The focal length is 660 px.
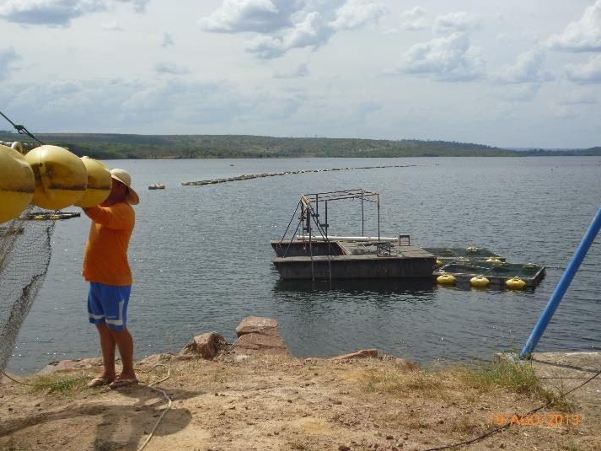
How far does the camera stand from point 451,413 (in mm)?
6010

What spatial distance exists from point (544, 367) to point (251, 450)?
12.0ft

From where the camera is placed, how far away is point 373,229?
143 ft

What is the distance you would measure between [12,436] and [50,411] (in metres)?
0.67

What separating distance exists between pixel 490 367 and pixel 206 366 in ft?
11.6

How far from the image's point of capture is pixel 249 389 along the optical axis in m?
7.01

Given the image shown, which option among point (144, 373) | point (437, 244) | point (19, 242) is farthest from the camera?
point (437, 244)

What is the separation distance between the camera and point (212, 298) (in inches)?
880

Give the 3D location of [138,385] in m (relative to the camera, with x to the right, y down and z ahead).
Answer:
(-1.74, 1.72, 7.11)

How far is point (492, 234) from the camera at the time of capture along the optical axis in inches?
1560

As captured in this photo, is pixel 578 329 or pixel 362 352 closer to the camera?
pixel 362 352

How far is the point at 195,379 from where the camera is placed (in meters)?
7.43

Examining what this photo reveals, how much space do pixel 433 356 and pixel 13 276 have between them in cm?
1145

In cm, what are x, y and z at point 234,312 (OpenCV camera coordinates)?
(-206, 272, 2071)

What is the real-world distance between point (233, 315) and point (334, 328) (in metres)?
3.17

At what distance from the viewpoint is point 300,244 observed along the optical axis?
30.1 meters

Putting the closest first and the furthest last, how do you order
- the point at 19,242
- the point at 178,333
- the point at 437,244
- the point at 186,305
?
the point at 19,242 → the point at 178,333 → the point at 186,305 → the point at 437,244

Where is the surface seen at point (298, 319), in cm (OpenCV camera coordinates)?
(-5, 290, 2045)

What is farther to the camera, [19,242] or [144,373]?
[144,373]

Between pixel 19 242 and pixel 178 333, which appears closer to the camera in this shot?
pixel 19 242

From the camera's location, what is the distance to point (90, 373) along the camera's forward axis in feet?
26.5

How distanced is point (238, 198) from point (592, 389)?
6167 cm

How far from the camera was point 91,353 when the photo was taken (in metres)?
16.0
